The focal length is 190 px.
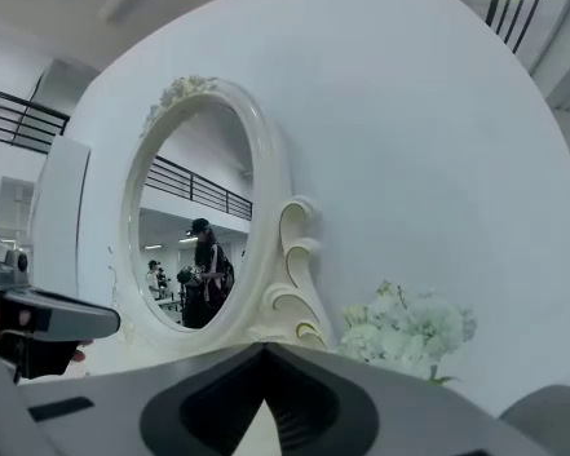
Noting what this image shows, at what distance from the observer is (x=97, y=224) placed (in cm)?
56.2

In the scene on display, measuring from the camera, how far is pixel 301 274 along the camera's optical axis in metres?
0.271

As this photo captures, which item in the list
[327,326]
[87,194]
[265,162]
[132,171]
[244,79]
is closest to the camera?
[327,326]

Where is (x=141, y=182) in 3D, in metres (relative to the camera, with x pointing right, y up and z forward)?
(-0.423, 0.143, 0.488)

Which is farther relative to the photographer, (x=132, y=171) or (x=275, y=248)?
(x=132, y=171)

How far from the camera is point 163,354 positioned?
0.345 metres

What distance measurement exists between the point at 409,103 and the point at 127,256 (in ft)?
2.415

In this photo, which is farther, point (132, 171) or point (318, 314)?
point (132, 171)

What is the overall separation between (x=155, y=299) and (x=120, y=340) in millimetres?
228

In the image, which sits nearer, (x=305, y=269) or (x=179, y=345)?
(x=305, y=269)

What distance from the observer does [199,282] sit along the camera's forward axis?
361 mm

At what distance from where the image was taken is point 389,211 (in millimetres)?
268

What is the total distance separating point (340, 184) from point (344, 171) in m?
0.022

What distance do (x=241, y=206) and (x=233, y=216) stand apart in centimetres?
2.6

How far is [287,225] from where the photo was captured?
0.279 meters

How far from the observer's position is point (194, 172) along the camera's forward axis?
42.6 cm

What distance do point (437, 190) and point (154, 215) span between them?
61.0 centimetres

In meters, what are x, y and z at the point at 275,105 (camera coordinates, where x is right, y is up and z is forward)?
(-0.013, 0.239, 0.350)

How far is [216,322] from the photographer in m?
0.296

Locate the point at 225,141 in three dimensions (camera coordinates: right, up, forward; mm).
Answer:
(-124, 188, 390)

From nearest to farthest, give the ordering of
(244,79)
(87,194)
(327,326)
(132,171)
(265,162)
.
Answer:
1. (327,326)
2. (265,162)
3. (244,79)
4. (132,171)
5. (87,194)

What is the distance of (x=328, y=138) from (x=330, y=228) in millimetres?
149

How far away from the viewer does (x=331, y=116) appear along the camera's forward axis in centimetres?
31.4
